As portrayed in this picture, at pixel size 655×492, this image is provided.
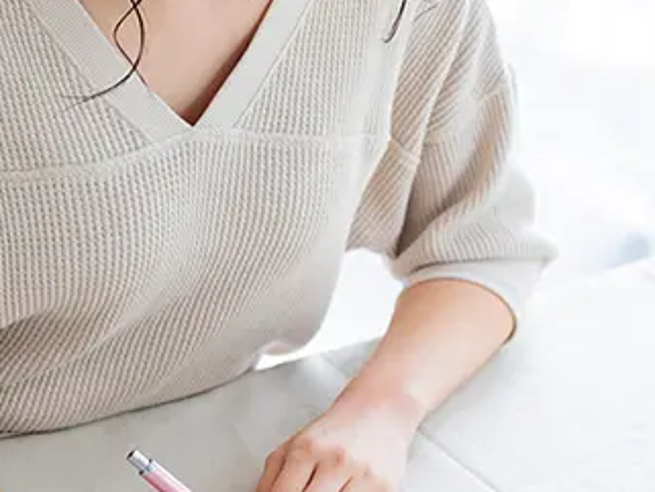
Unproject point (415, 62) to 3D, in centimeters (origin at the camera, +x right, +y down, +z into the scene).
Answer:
(7, -14, 133)

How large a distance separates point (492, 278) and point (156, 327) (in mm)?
272

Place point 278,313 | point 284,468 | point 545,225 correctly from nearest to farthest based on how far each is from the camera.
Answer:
point 284,468
point 278,313
point 545,225

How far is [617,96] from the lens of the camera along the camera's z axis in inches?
111

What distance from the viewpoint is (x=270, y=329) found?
1.33 metres

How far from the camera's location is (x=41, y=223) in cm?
112

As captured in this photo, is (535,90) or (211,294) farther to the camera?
(535,90)

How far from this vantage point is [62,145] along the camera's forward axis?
3.64ft

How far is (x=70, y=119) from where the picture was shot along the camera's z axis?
43.8 inches

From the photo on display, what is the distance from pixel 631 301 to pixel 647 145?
144 cm

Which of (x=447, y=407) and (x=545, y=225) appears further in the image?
(x=545, y=225)

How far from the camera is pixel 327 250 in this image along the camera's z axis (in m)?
1.31

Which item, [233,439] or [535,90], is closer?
[233,439]

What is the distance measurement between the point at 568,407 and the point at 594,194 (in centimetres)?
179

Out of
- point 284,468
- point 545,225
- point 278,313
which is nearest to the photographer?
point 284,468

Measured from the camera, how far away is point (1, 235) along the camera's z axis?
3.65 feet

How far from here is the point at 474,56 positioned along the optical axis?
1353mm

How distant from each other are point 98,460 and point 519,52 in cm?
197

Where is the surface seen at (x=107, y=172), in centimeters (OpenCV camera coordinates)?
(-15, -5, 113)

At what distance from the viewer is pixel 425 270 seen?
137 cm

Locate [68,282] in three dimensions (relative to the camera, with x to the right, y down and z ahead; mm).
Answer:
(-174, 25, 1141)

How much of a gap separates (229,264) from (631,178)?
171 cm

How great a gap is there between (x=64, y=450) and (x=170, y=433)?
0.07 metres
